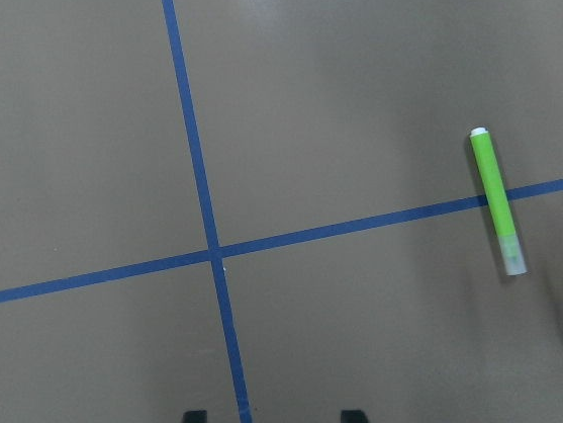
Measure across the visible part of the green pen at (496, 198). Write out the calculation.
True span ≈ 13.5 cm
Edge pixels: (477, 127), (517, 275)
Apparent span = √((517 − 477)² + (275 − 127)²) = 153 px
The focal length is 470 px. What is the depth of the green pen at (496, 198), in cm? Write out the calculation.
Depth = focal length × true span ÷ apparent span = 470 × 13.5 ÷ 153 = 41.5 cm
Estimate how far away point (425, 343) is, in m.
0.415
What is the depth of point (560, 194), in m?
0.429
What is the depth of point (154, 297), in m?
0.414
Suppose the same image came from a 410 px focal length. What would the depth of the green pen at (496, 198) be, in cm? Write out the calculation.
Depth = focal length × true span ÷ apparent span = 410 × 13.5 ÷ 153 = 36.2 cm
